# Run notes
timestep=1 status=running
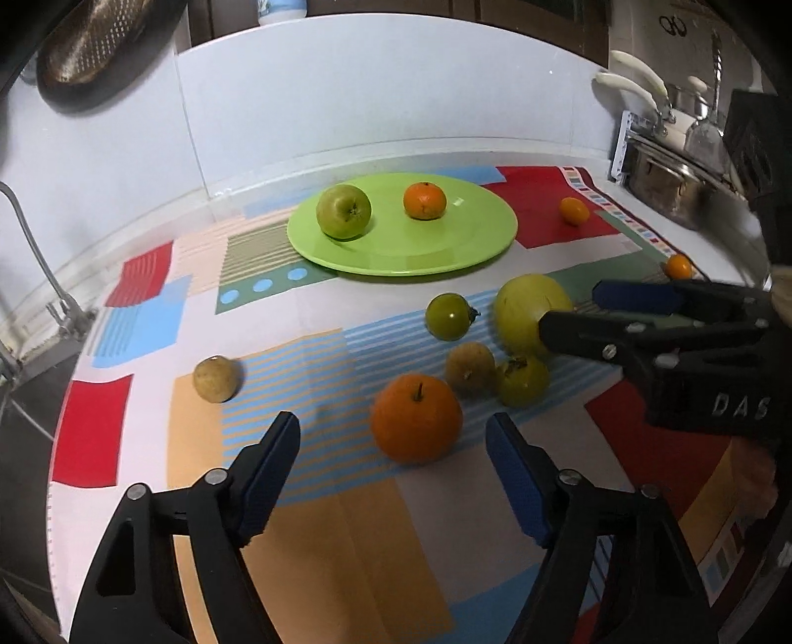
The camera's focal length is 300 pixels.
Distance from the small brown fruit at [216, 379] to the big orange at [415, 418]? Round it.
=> 11 cm
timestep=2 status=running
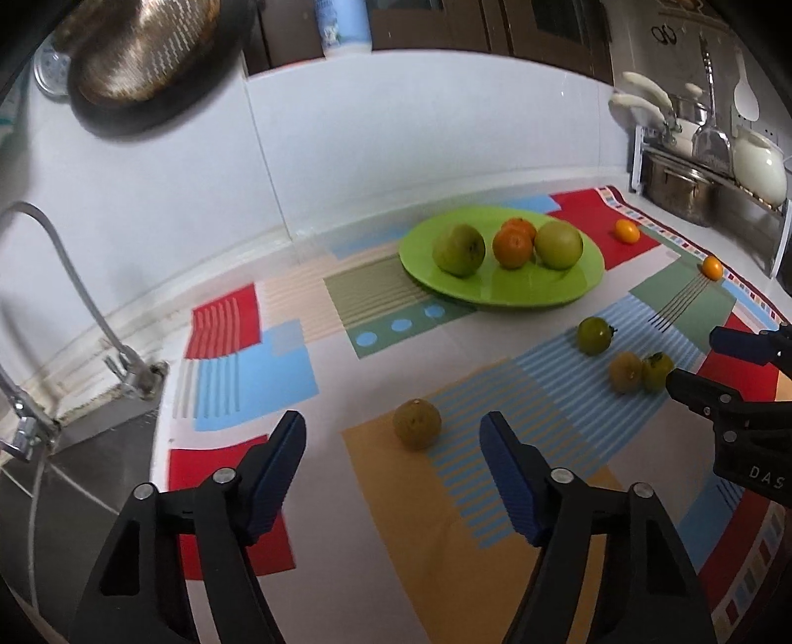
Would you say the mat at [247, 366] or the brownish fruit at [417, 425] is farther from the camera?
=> the mat
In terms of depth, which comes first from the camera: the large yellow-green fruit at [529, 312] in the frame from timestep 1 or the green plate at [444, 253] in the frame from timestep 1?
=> the large yellow-green fruit
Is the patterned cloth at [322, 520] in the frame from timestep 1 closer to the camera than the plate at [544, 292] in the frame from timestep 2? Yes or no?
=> yes
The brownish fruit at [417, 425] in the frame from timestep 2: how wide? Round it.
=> 3 cm
